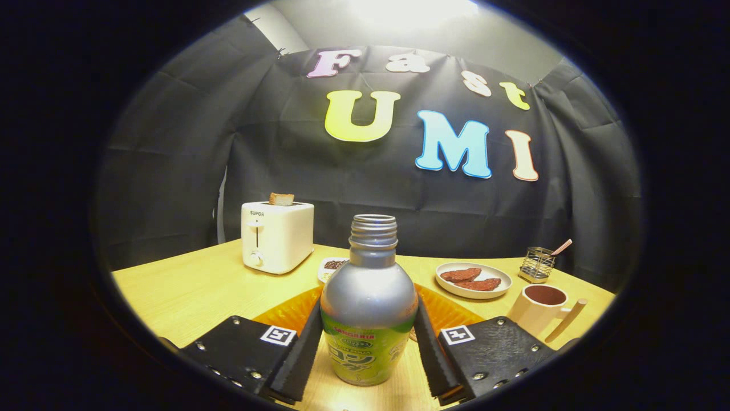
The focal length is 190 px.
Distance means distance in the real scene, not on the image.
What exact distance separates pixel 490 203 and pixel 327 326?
2.338 ft

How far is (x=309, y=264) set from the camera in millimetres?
435

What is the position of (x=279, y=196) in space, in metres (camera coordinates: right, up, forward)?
(-0.211, 0.044, 0.393)

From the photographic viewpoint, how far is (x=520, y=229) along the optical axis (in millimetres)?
604

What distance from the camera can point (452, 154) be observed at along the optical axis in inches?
23.91

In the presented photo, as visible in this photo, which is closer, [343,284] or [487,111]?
[343,284]

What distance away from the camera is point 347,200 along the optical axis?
643 mm

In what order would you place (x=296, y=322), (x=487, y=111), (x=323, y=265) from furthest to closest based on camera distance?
(x=487, y=111), (x=323, y=265), (x=296, y=322)

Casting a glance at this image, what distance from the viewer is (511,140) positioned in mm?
580

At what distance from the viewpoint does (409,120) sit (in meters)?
0.611

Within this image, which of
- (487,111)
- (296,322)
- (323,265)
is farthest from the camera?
(487,111)

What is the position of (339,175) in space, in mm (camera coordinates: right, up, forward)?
(-115, 150, 639)

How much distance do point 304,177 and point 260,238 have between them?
38.7 centimetres

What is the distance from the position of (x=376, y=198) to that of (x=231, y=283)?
1.697 ft

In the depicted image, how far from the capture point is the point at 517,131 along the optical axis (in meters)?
0.572

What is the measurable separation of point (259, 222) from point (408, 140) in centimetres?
56.2

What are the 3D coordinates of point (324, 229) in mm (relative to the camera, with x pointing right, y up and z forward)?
(-171, -68, 656)

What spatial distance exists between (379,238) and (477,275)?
43.5cm

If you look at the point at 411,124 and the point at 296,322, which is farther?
the point at 411,124

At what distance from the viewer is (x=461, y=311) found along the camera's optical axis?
9.0cm

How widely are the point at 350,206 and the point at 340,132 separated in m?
0.319

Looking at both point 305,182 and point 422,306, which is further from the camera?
point 305,182

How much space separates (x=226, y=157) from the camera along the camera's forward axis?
61.3 centimetres
